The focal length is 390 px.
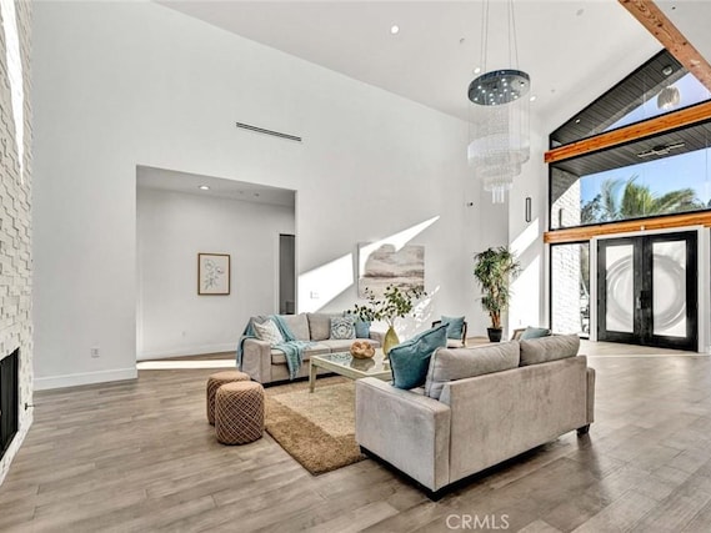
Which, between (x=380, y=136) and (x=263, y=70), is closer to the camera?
(x=263, y=70)

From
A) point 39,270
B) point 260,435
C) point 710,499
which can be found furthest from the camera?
point 39,270

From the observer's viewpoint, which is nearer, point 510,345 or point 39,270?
point 510,345

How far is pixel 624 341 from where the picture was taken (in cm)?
811

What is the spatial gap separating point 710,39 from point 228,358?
6.61m

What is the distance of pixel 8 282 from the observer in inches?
113

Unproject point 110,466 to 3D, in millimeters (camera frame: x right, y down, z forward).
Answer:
(-1715, 1401, 2771)

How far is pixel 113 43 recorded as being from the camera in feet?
16.8

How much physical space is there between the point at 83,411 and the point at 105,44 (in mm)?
4469

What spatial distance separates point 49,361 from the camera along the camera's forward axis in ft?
15.5

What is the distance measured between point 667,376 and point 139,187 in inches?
326

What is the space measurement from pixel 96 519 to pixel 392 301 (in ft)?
10.4

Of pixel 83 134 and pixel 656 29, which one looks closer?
pixel 656 29

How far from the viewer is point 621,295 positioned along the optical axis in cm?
821

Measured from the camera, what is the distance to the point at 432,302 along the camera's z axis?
8418 millimetres

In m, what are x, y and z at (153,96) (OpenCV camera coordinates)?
(-2.75, -2.31, 5.37)

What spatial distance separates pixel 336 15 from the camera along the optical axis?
5.74m

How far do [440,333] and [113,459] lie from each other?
2532 mm

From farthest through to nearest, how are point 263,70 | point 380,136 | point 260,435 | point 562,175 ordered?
1. point 562,175
2. point 380,136
3. point 263,70
4. point 260,435

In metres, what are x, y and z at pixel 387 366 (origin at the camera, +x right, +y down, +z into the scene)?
(0.33, 0.99, 3.89)

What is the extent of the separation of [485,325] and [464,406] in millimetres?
7043

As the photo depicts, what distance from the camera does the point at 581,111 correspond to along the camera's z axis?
28.9 ft

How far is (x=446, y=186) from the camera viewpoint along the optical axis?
870cm
